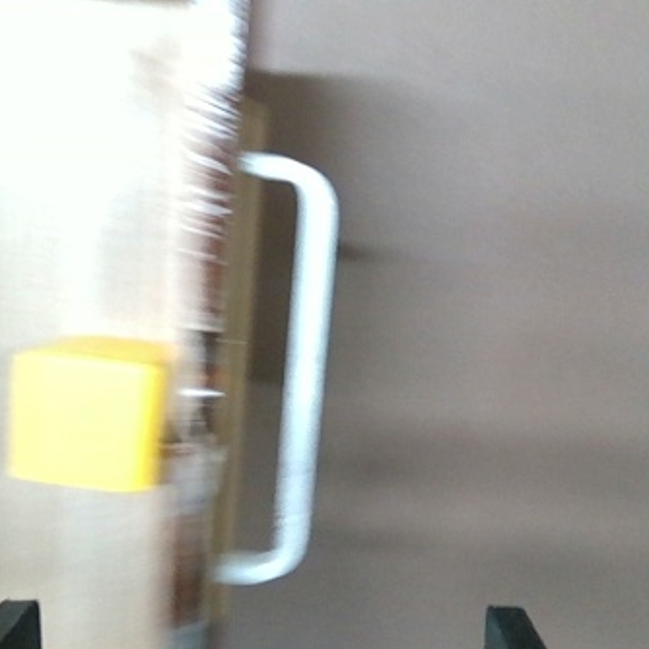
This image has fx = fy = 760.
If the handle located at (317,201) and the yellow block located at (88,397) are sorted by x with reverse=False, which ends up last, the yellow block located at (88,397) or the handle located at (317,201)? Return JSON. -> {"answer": "the handle"}
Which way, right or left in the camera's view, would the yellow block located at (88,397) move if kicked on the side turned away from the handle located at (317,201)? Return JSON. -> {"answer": "right"}
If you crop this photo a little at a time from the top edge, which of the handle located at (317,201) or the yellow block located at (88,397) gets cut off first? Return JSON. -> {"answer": "the handle"}
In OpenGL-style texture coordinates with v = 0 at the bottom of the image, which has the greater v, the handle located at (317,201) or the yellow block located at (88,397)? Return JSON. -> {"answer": "the handle"}
